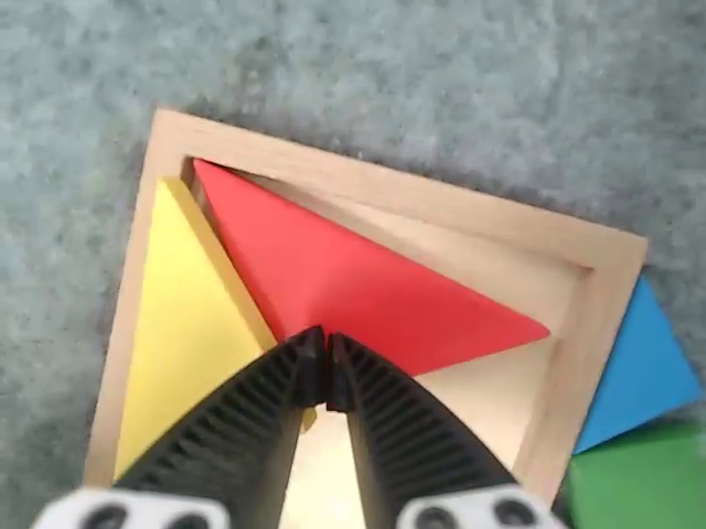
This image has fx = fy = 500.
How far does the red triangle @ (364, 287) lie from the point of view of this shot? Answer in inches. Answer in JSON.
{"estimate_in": 4.8}
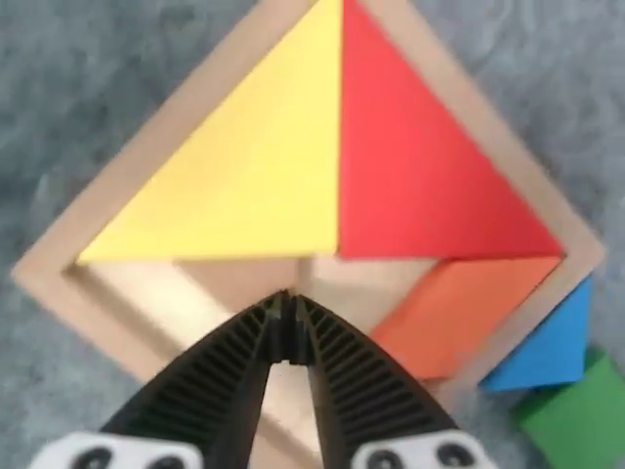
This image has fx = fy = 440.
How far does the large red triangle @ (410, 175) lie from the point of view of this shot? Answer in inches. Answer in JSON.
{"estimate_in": 4.7}
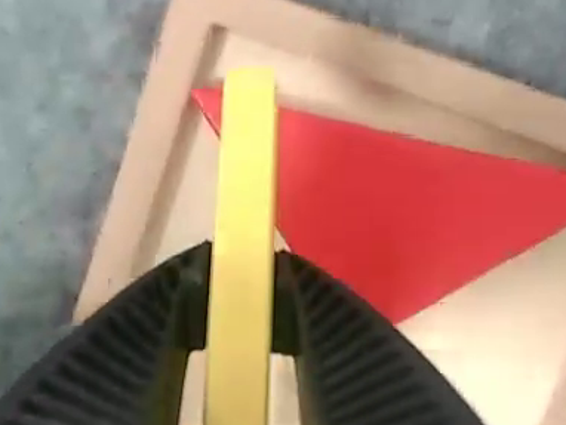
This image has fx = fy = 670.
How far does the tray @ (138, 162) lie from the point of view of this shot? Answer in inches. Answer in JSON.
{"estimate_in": 6.0}
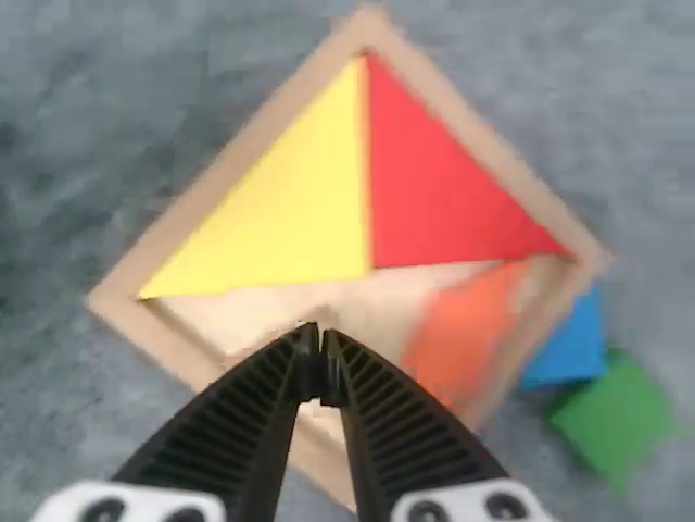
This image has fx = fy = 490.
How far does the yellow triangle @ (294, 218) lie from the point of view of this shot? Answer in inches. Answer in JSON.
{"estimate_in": 5.8}
